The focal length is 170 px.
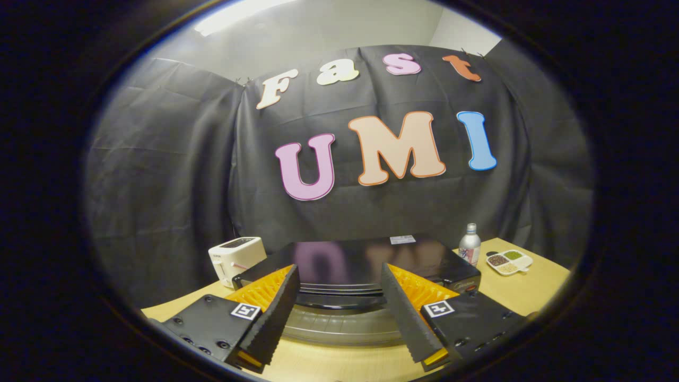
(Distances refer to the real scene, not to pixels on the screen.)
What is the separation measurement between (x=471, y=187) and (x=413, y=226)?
0.320m

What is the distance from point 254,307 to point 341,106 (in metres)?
0.844

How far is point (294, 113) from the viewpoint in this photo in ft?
2.550

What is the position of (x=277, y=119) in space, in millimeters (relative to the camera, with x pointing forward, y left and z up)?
(809, 359, 493)

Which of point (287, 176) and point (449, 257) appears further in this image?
point (287, 176)

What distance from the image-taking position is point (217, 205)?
2.555 ft

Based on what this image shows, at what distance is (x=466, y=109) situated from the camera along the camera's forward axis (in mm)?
542

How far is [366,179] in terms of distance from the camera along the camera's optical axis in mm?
688

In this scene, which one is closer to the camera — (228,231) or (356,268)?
(356,268)

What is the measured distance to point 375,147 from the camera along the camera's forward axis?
2.176 ft

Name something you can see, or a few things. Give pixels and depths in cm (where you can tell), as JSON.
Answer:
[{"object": "light tan wooden table", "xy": [536, 292]}, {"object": "small pale sticker", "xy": [402, 239], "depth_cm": 34.1}, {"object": "slim silvery bottle", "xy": [469, 245], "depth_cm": 34.8}, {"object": "white divided dish", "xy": [510, 262]}]

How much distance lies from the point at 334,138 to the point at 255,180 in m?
0.483

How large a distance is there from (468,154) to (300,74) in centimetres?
106.2

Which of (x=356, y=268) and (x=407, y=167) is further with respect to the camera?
(x=407, y=167)

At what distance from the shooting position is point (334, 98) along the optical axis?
0.713 metres

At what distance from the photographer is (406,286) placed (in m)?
0.100

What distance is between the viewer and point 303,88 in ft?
2.534

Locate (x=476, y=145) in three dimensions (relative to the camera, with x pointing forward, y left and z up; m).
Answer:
(0.550, -0.572, 0.261)
